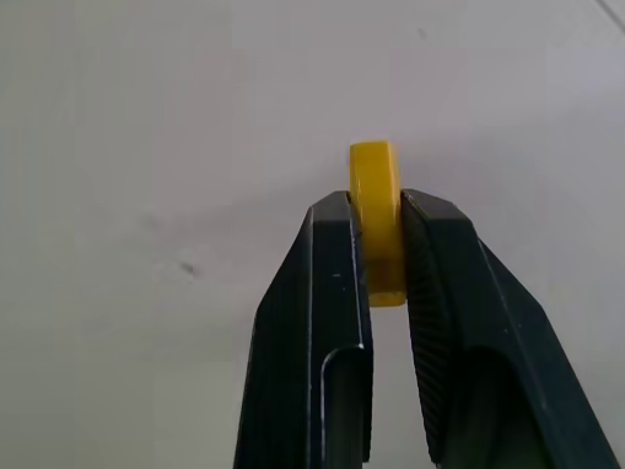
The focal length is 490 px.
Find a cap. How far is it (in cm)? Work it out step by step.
Pixel: (375, 213)
Opposite edges: (372, 141), (382, 306)
Apparent size = √((382 - 372)² + (306 - 141)²) = 165 px
Actual size ≈ 3.3 cm
Distance from the camera = focal length · actual size / apparent size = 490 · 3.3 / 165 = 9.8 cm
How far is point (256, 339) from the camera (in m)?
0.064
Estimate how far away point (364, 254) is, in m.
0.088
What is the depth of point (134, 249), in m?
0.154
